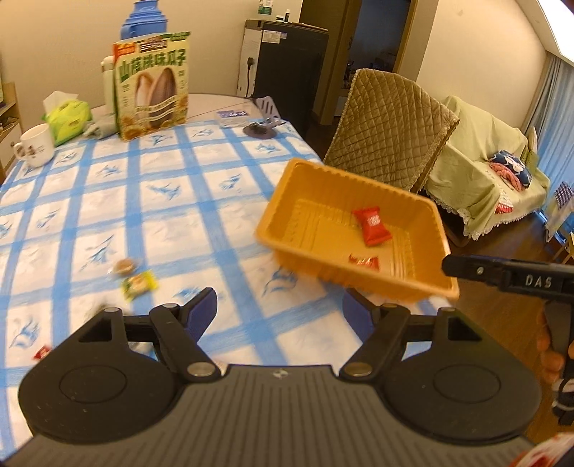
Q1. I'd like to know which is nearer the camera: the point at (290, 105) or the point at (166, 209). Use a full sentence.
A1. In this photo, of the point at (290, 105) and the point at (166, 209), the one closer to the camera is the point at (166, 209).

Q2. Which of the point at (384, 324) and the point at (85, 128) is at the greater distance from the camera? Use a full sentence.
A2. When the point at (384, 324) and the point at (85, 128) are compared by camera distance, the farther is the point at (85, 128).

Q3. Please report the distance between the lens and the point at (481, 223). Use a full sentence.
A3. The point at (481, 223) appears at a camera distance of 54.8 inches.

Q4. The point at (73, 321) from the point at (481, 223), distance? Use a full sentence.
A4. In the real scene, the point at (73, 321) and the point at (481, 223) are separated by 77.1 inches, point to point.

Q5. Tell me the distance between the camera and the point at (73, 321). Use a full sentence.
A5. The point at (73, 321) has a depth from the camera of 9.1 inches.

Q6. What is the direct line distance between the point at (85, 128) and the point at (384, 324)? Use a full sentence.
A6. The vector from the point at (85, 128) to the point at (384, 324) has a length of 30.8 inches.

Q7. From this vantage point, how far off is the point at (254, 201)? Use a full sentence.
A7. The point at (254, 201) appears at a camera distance of 17.5 inches.

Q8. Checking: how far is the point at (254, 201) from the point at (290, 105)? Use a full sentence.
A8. The Euclidean distance from the point at (254, 201) to the point at (290, 105) measures 31.4 inches.

